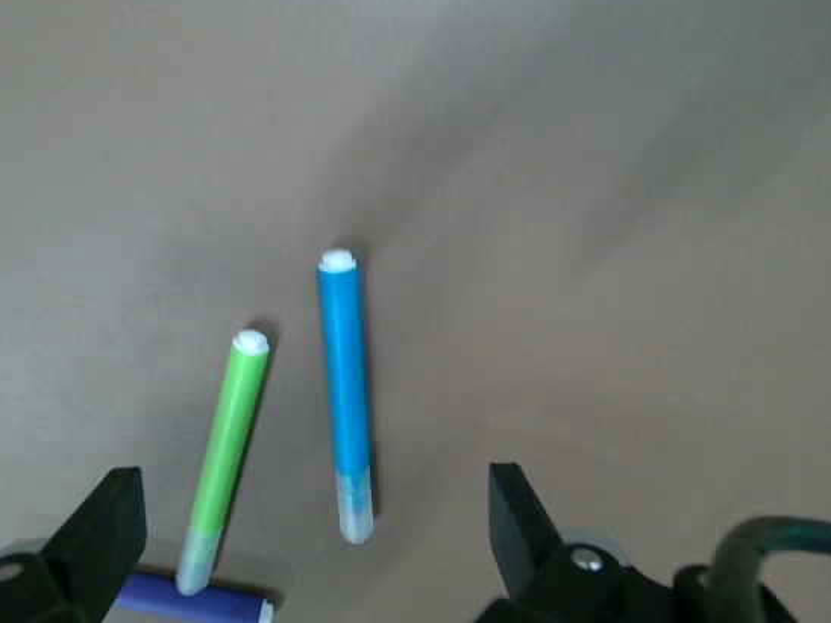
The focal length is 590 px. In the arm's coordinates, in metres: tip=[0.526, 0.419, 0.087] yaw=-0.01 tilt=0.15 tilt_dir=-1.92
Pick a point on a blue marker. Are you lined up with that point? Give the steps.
Blue marker: pixel (337, 267)
Spot straight below the gripper: (335, 364)
Offset right in the picture ≈ 0.002 m
Offset up in the picture ≈ 0.040 m
Picture right, in the arm's axes = (cos(yaw), sin(yaw)) = (cos(-0.01), sin(-0.01)) = (1.000, -0.010)
Picture up, in the arm's axes = (-sin(yaw), cos(yaw)) = (0.010, 1.000)
Move = offset right * picture right + offset up * picture up = 0.002 * (1.000, -0.010) + 0.040 * (0.010, 1.000) = (0.002, 0.040) m
Goal = tip + move = (0.526, 0.419) + (0.002, 0.040) = (0.528, 0.459) m
Distance to move = sqrt(0.002^2 + 0.040^2) = 0.040 m
Lined up (within 0.02 m)? 0.040 >= 0.02, so no
